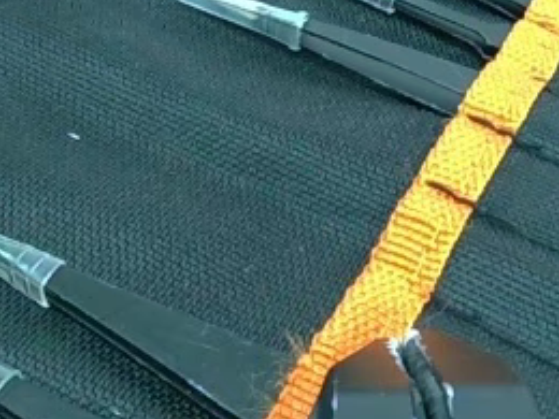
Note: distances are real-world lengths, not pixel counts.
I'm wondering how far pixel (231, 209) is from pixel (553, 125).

About 4.9cm.

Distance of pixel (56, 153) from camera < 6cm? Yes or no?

no

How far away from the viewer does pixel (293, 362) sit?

The depth is 10.6cm.

